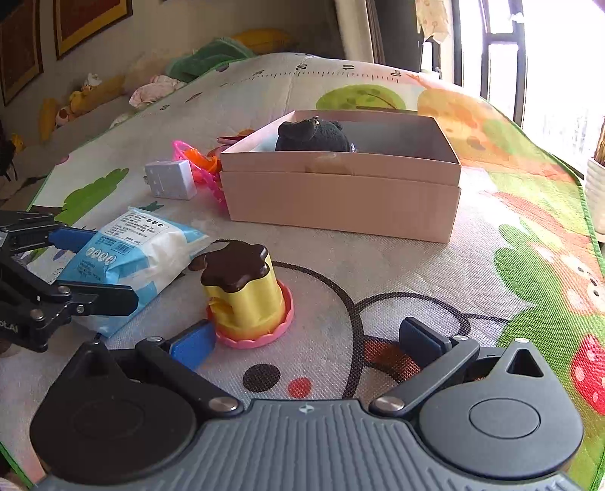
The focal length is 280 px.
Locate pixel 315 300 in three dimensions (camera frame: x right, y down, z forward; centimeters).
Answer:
(0.6, 2.9, 17.8)

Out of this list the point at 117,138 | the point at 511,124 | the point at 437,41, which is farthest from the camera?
the point at 437,41

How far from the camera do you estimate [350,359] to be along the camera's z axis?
0.141 metres

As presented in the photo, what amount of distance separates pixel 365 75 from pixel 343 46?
34.2 cm

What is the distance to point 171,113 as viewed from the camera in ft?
1.854

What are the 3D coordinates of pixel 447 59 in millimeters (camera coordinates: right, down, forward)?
(1836, -2552, 2678)

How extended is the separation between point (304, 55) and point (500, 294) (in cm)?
71.6

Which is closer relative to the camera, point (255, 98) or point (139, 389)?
point (139, 389)

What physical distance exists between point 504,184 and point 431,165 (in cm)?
25.2

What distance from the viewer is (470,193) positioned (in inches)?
11.73

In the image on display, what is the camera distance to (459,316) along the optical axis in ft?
0.503

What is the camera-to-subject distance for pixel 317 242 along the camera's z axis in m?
0.227

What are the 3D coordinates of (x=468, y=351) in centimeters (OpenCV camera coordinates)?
(5.2, 3.1, 7.7)

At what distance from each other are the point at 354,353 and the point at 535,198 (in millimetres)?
367

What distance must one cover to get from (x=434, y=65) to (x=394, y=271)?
12.577ft

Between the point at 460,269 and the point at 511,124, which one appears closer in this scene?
the point at 460,269

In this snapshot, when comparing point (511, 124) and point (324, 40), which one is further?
point (324, 40)

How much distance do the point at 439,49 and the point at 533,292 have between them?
393.5 centimetres

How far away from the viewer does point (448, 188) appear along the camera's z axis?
183 millimetres

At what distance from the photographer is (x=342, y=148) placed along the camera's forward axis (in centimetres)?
28.2

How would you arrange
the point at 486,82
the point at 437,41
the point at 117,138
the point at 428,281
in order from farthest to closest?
1. the point at 486,82
2. the point at 437,41
3. the point at 117,138
4. the point at 428,281

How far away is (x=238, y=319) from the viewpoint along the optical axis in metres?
0.146

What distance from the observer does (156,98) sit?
80.5cm
